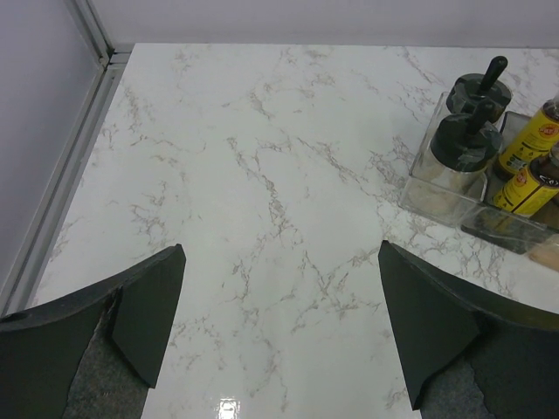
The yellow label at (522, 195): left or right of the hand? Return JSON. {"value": "right"}
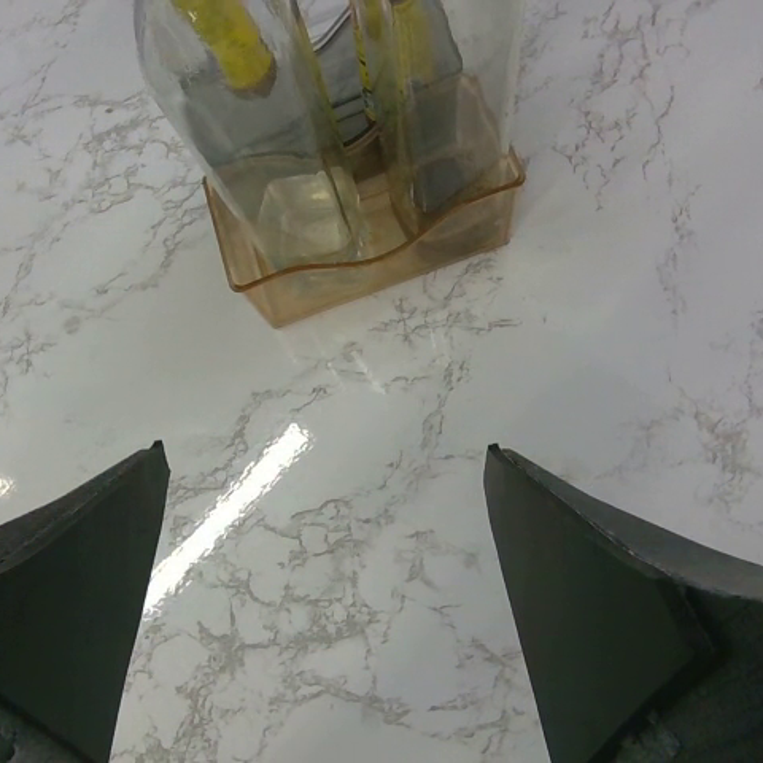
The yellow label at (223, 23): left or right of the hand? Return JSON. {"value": "left"}
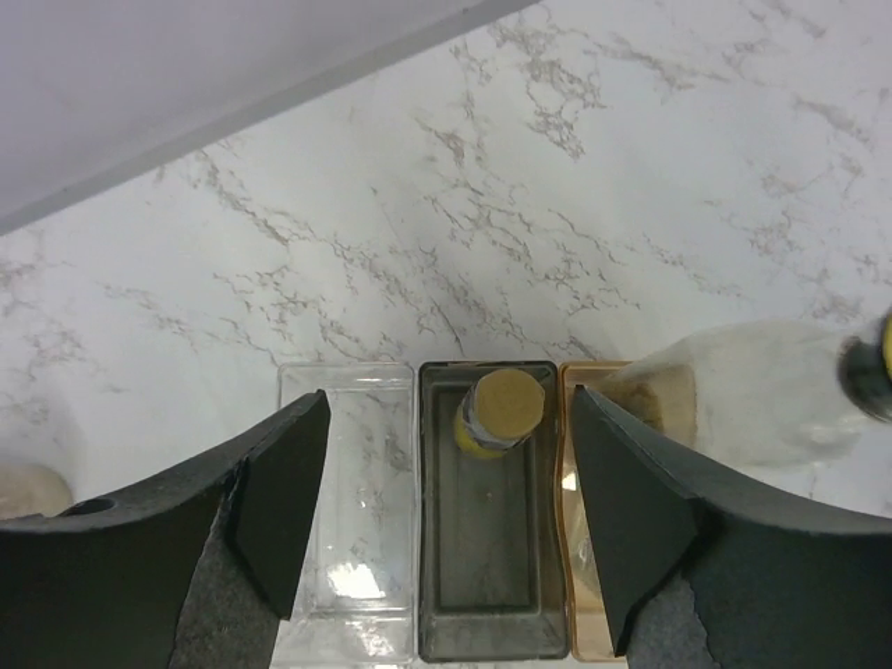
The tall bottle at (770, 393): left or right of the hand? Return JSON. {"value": "right"}
